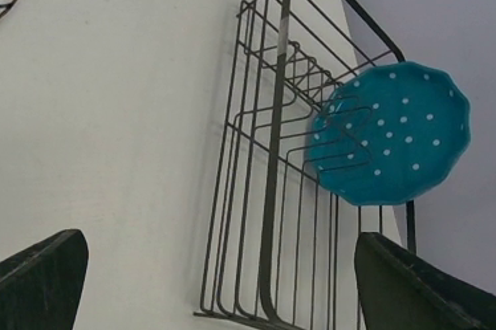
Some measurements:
(1) Camera-relative depth: does the dish rack seen at (269, 243) move closer or farther to get to the plate seen at (391, 130)?
Solution: farther
(2) The dish rack seen at (269, 243) is where the plate seen at (391, 130) has to end up. Which way does it move, left or right?
Solution: left
(3) Does the plate seen at (391, 130) come in narrower than 40 centimeters?
Solution: Yes
(4) To get to the dish rack seen at (269, 243), does the plate seen at (391, 130) need to travel up or down in the frame?
Solution: down
